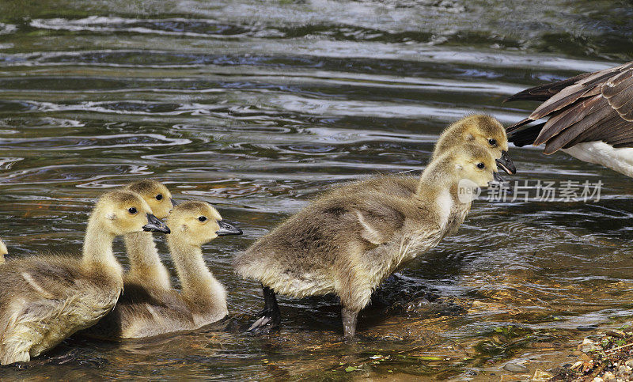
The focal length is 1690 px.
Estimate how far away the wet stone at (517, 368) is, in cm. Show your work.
Edge pixels: (504, 365), (528, 371)
Real size ≈ 15.3 cm
Apparent size = sqrt((528 - 504)^2 + (371 - 365)^2) = 25 px
Distance = focal length * real size / apparent size = 1690 * 15.3 / 25 = 1034.3 cm
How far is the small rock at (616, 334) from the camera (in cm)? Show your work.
Edge pixels: (605, 333), (625, 335)
Real size ≈ 12.7 cm
Apparent size = sqrt((625 - 605)^2 + (335 - 333)^2) = 20 px
Distance = focal length * real size / apparent size = 1690 * 12.7 / 20 = 1073.2 cm
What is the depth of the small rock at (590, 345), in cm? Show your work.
Edge pixels: (580, 343), (602, 349)
Real size ≈ 14.4 cm
Apparent size = sqrt((602 - 580)^2 + (349 - 343)^2) = 23 px
Distance = focal length * real size / apparent size = 1690 * 14.4 / 23 = 1058.1 cm
